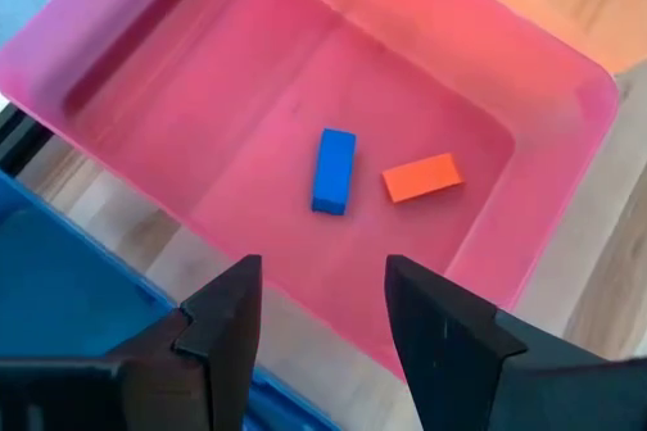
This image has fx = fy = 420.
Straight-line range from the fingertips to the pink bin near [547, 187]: 16.4 centimeters.
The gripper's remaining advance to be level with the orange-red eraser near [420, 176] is 14.3 centimeters.
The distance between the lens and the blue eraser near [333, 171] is 24.5 centimeters.
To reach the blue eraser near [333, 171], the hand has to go right.
